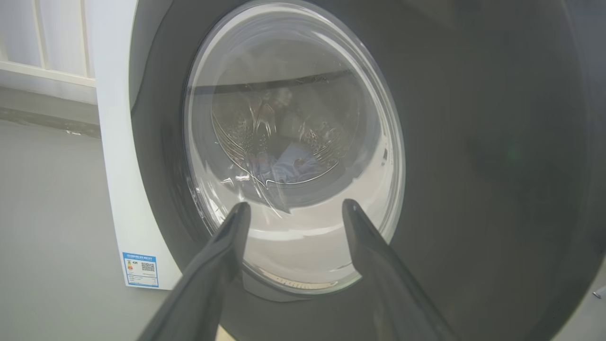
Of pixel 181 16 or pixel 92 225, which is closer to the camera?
pixel 181 16

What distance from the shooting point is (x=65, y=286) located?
0.50 meters

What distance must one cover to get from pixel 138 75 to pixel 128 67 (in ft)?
0.14

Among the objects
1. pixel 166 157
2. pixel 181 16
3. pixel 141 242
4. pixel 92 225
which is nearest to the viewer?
pixel 181 16

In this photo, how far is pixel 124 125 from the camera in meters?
0.35

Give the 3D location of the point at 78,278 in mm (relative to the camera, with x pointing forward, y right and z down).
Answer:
(528, -553, 231)

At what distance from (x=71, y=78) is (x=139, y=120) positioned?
3.771 feet

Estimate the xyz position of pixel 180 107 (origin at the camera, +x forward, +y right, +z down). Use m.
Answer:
(0.327, -0.180, -0.109)

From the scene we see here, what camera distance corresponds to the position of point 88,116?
3.456ft

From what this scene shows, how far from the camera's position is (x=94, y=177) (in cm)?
84.8

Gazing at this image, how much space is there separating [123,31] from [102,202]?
69.6cm

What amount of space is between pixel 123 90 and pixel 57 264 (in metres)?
0.54

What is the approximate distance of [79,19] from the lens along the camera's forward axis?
0.87 m

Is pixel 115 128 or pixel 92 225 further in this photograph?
pixel 92 225

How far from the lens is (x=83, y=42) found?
92.1 cm

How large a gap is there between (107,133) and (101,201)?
568 millimetres

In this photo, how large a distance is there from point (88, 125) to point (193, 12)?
117.9 centimetres

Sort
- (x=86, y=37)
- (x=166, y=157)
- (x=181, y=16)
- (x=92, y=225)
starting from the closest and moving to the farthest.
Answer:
(x=181, y=16), (x=166, y=157), (x=92, y=225), (x=86, y=37)

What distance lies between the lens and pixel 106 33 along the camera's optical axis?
29.1cm

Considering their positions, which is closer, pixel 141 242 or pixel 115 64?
pixel 115 64

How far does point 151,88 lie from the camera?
302mm

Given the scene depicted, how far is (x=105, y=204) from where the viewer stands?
2.452 ft

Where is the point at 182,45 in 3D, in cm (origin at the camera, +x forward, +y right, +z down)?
(27.7, -15.3, -17.1)
